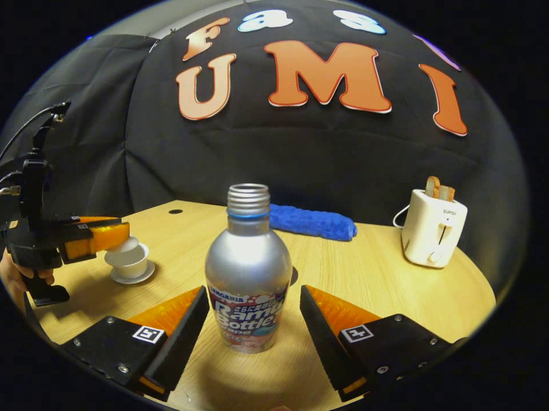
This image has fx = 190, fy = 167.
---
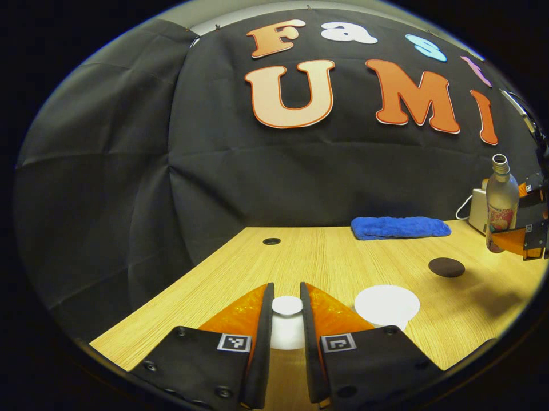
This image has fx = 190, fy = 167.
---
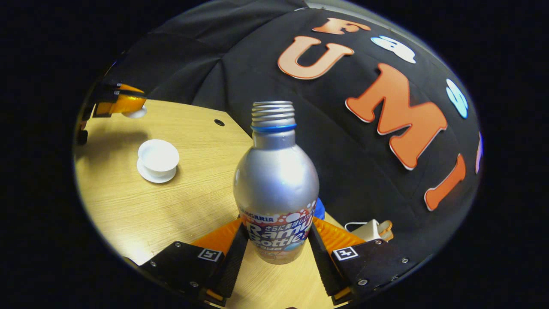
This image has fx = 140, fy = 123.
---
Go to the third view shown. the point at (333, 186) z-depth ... 51cm
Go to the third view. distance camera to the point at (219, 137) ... 51cm
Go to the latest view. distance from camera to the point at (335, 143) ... 46cm
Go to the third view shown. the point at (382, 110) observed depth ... 34cm
